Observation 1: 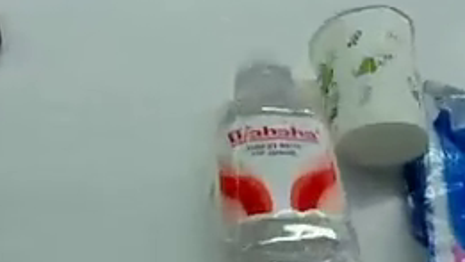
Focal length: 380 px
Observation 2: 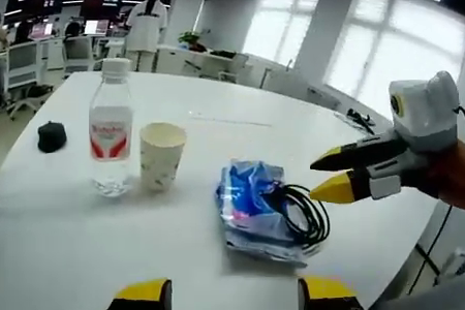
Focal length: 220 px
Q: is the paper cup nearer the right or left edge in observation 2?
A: left
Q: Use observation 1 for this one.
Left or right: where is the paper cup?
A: right
